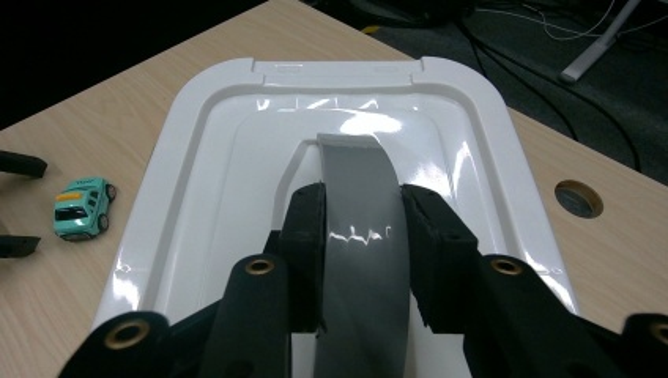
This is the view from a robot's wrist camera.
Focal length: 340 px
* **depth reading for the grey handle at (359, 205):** 10.0 cm
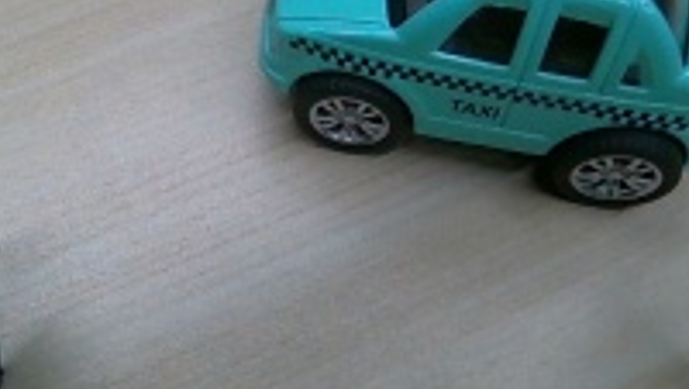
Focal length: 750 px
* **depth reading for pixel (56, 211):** 10.7 cm
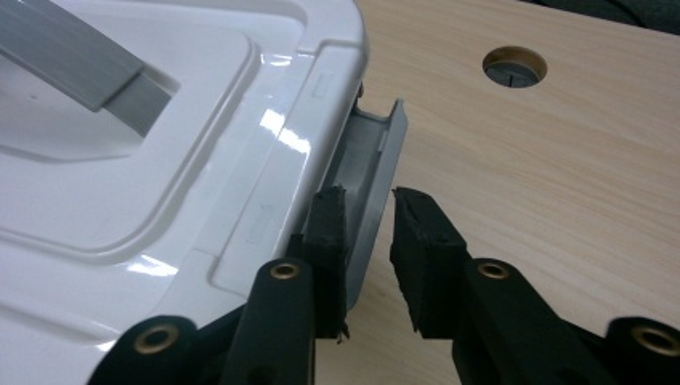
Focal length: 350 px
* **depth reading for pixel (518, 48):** 29.8 cm
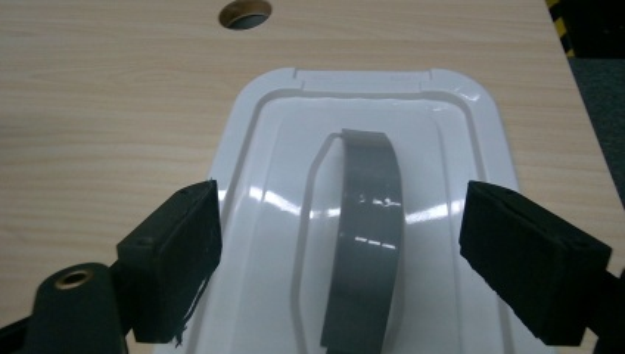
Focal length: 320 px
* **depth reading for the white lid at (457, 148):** 19.5 cm
